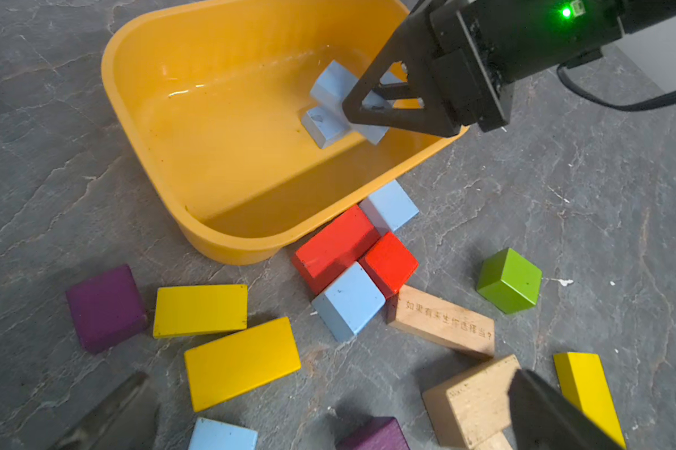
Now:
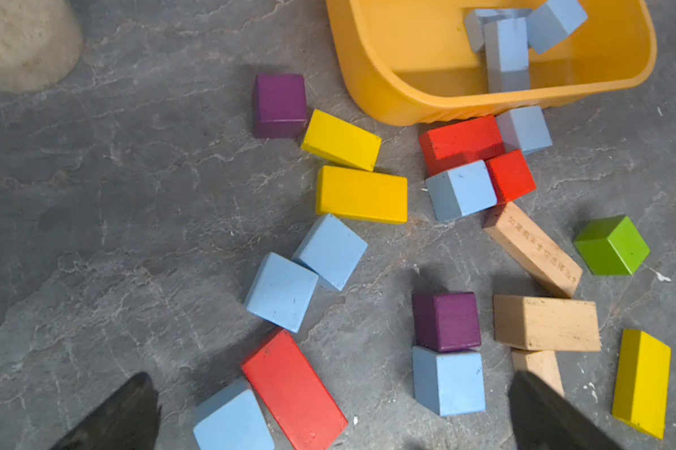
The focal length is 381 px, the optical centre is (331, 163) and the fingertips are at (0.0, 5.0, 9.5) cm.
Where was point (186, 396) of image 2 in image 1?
out of view
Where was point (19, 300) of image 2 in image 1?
out of view
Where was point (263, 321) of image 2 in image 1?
out of view
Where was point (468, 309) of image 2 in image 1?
[394, 440]
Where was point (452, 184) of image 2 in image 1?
[334, 305]
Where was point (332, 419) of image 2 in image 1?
out of view
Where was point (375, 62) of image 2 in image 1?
[196, 230]
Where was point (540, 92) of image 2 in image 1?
[390, 173]
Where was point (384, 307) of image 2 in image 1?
out of view
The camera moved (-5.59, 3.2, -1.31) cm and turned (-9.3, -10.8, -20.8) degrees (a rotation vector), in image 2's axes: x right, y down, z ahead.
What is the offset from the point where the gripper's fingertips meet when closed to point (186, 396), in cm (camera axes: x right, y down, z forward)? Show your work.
In image 1: out of view, so can't triangulate
Estimated depth ~ 20.2 cm
Right of the camera ~ -7.7 cm
Down from the camera ~ 11.6 cm
From the fingertips = (right, down, depth) - fingertips = (-7.7, 11.6, 20.2) - (0.0, 5.0, 9.5) = (-7.7, 6.6, 10.7) cm
If I closed now, would that point be between the fingertips? no
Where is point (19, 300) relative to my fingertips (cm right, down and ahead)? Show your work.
In image 1: out of view, so can't triangulate
Estimated depth ~ 19.1 cm
Right of the camera ~ -15.7 cm
Down from the camera ~ 6.5 cm
From the fingertips = (right, down, depth) - fingertips = (-15.7, 6.5, 19.1) - (0.0, 5.0, 9.5) = (-15.7, 1.5, 9.6) cm
If I closed now, would that point be between the fingertips? no
